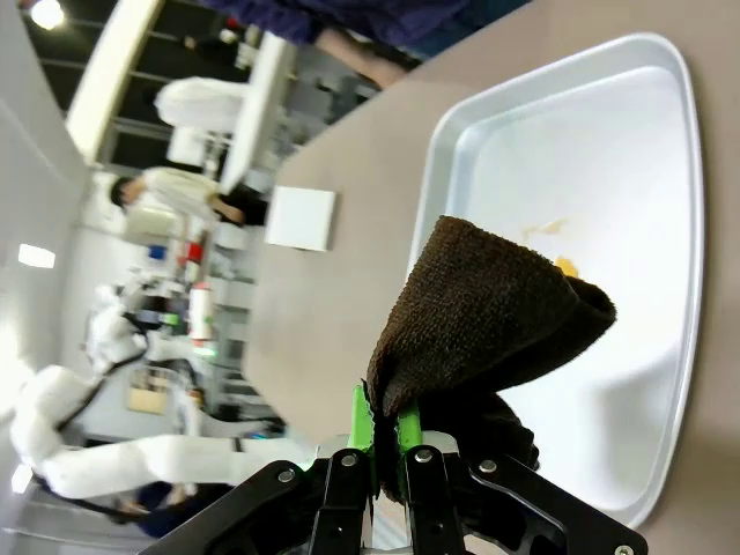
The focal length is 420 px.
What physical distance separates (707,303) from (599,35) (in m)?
0.249

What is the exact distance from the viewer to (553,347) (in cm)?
12.3

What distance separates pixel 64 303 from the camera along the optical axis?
4471mm

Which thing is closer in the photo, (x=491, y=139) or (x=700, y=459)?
(x=700, y=459)

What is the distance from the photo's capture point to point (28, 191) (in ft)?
9.095

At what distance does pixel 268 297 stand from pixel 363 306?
48.2 cm

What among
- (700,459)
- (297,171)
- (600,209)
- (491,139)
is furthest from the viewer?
(297,171)

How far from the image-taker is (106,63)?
407.8cm

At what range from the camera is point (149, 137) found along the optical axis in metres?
4.977

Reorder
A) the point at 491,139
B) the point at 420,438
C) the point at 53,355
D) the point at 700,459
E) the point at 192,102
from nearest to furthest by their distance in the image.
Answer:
the point at 420,438
the point at 700,459
the point at 491,139
the point at 192,102
the point at 53,355

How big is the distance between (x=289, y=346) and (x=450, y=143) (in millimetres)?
523

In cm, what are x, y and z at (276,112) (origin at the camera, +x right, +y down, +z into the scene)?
(-42.7, -78.7, 179.7)

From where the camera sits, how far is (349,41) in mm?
662

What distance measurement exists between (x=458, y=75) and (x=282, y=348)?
0.614 meters

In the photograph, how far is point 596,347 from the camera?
0.272 meters

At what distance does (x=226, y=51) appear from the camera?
4.498m

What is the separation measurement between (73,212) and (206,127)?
2.413m

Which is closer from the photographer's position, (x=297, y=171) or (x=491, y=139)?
(x=491, y=139)

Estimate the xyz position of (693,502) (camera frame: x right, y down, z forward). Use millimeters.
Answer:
(197, 132, 178)

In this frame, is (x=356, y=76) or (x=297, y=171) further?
(x=356, y=76)

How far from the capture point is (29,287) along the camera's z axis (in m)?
3.153

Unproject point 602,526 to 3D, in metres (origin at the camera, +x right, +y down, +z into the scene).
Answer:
(0.049, 0.051, 0.069)

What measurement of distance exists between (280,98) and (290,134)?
213.3 cm
